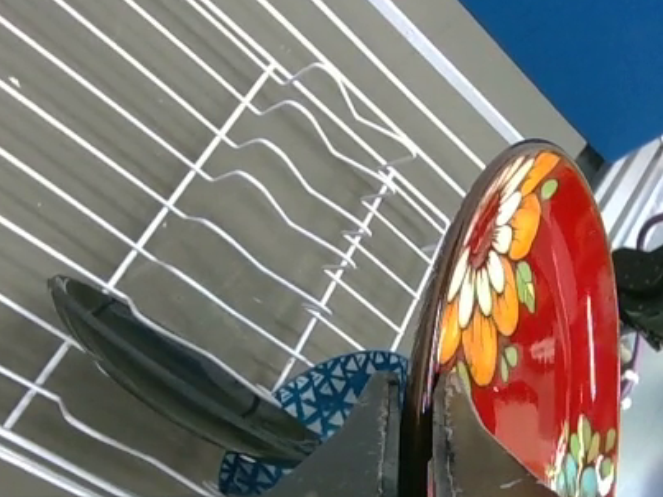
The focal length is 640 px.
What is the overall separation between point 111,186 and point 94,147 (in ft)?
0.078

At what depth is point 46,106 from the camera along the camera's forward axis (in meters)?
0.381

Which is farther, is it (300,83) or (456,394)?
(300,83)

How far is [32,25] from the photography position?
39.0 cm

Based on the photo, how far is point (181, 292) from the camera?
0.391m

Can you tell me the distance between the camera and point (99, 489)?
0.339m

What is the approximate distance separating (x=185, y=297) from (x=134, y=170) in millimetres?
79

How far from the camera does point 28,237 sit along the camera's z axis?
35.5 cm

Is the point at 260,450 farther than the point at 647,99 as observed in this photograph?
No

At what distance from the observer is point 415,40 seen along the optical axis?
1.830ft

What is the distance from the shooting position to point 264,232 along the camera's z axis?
429 millimetres

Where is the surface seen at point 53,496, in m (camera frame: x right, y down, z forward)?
(-0.138, 0.124, 0.328)

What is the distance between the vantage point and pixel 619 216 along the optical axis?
664mm

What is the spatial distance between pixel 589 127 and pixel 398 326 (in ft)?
1.127

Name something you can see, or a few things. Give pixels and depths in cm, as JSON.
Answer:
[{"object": "plate", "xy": [530, 305], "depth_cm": 19.5}]

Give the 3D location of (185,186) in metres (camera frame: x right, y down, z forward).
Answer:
(-0.087, -0.036, 0.408)

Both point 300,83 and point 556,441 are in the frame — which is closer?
point 556,441

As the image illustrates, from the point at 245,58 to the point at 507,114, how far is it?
266 mm
